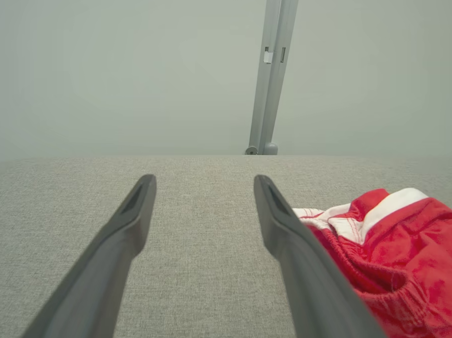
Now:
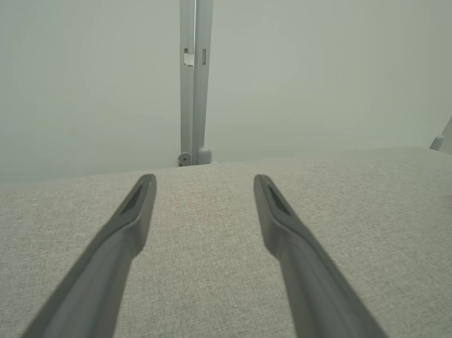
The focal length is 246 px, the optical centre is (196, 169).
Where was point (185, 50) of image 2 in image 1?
[266, 49]
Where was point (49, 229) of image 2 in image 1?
[159, 189]
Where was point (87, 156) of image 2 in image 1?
[165, 142]
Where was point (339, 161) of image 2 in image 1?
[421, 163]
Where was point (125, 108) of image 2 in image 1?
[203, 101]
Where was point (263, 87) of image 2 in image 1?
[339, 87]
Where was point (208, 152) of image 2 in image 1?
[275, 148]
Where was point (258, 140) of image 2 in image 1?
[327, 140]
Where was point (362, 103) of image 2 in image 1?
[448, 110]
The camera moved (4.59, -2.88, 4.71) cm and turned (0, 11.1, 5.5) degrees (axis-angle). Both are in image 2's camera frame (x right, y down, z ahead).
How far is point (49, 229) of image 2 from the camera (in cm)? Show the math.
Match in image 1: (159, 189)
Lens distortion: small
Without the rotation = (159, 189) rotated by (0, -11.1, -5.5) degrees = (110, 196)
Disparity in x = 110 - 49 = 61 px
Pixels from centre = 110 - 196 = -86 px
Depth = (focal length · move right - pixels from centre · move ahead) / disparity = (246 · 4.59 - (-86) · 4.71) / 61 = (1129.14 - (-405.06)) / 61 = 1534.2 / 61 = 25.2 cm
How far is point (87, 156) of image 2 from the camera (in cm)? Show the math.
Match in image 1: (165, 142)
Lens distortion: small
Without the rotation = (165, 142) rotated by (0, -11.1, -5.5) degrees = (112, 146)
Disparity in x = 112 - 87 = 25 px
Pixels from centre = 112 - 196 = -84 px
Depth = (focal length · move right - pixels from centre · move ahead) / disparity = (246 · 4.59 - (-84) · 4.71) / 25 = (1129.14 - (-395.64)) / 25 = 1524.78 / 25 = 61.0 cm
